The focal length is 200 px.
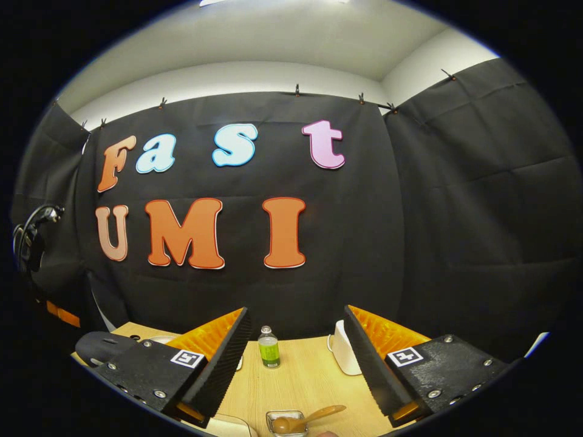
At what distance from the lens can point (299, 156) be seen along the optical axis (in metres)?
0.83

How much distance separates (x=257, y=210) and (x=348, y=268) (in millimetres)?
493

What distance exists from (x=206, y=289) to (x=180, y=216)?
363 mm

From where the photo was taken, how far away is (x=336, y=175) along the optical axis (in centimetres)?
86.9

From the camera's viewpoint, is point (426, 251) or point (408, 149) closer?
point (426, 251)

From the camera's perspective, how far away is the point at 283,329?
0.74 meters

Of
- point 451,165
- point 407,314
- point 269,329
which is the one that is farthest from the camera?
point 407,314

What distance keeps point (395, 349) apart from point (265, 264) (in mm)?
727

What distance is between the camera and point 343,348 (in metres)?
0.44

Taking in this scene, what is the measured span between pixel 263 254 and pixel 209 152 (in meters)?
0.57

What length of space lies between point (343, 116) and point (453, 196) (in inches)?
29.35

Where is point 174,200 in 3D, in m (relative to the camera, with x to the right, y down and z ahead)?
(-0.501, -0.089, 0.717)

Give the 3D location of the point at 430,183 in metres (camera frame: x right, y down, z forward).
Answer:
(0.630, -0.186, 0.703)

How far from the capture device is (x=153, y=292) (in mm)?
657

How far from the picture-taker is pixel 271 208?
78.6cm

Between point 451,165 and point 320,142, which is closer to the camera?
point 451,165

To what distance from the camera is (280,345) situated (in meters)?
0.62

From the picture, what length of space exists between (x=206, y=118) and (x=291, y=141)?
0.47 m

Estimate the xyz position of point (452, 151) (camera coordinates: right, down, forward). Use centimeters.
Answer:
(69.9, -34.0, 57.0)

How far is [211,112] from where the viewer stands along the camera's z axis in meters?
0.80

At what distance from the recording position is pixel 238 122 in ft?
2.65

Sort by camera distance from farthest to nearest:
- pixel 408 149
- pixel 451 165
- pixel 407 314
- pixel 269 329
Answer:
pixel 408 149, pixel 407 314, pixel 451 165, pixel 269 329

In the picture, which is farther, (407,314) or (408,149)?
(408,149)
